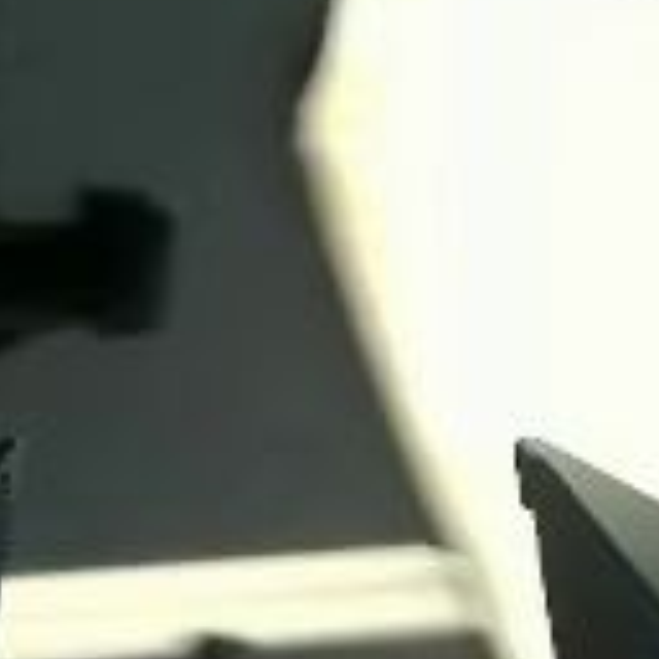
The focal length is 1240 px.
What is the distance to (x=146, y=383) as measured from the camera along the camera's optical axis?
28.2cm

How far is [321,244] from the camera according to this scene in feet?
0.948

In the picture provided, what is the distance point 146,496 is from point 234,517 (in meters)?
0.022

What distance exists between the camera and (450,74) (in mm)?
291

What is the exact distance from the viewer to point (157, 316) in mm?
279

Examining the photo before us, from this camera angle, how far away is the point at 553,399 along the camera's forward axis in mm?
316

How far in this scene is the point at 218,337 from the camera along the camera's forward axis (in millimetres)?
285

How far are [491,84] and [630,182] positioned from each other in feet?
0.149

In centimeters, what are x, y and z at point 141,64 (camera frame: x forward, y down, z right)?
(26.8, -5.8, -4.1)

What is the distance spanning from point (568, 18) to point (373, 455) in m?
0.116

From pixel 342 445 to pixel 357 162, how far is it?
0.068 m

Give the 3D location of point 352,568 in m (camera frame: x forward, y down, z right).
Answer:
(0.308, 0.059, 0.006)

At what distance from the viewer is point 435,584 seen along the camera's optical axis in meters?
0.316

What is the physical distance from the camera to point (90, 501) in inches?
11.12

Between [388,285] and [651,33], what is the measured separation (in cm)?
9.1

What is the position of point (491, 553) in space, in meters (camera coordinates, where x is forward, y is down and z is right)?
(0.318, 0.057, 0.041)

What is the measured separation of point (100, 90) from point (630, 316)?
145 millimetres

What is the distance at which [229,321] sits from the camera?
28.5cm
